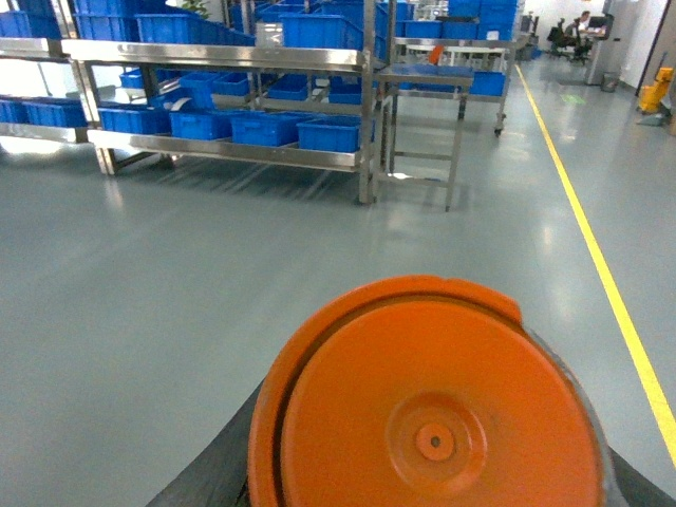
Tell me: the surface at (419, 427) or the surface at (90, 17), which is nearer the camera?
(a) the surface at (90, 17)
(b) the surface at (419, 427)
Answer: (b) the surface at (419, 427)
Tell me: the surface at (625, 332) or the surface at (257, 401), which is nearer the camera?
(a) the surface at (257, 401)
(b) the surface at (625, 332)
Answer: (a) the surface at (257, 401)
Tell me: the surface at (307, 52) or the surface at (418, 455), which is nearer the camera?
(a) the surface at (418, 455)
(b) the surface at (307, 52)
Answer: (a) the surface at (418, 455)
